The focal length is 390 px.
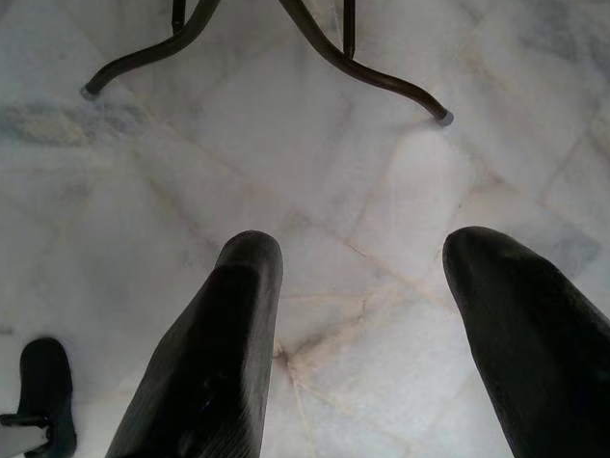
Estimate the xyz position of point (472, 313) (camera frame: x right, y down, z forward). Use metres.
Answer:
(0.038, 0.019, 0.088)

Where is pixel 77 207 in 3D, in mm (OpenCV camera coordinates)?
(-382, -35, 650)

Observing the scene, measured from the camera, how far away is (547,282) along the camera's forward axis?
2.74 inches

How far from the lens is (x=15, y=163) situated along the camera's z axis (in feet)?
2.148

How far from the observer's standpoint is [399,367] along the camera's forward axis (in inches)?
25.55

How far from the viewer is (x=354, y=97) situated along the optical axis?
2.244 feet

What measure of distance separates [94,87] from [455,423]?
81.5 centimetres

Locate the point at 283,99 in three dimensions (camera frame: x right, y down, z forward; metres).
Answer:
(-0.037, -0.226, 0.678)

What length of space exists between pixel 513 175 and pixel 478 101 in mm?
148

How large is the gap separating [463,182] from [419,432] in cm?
43.0

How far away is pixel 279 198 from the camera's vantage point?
0.664 metres

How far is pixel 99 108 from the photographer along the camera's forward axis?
2.190 ft

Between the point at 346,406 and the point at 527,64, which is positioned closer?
the point at 346,406

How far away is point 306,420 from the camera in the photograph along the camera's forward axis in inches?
24.98

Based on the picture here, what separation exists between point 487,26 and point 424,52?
13.6 centimetres

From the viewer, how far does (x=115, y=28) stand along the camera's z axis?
0.682 meters

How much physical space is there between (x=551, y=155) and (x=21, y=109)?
940 mm

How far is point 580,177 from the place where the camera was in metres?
0.696

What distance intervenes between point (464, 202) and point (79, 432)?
0.740 metres
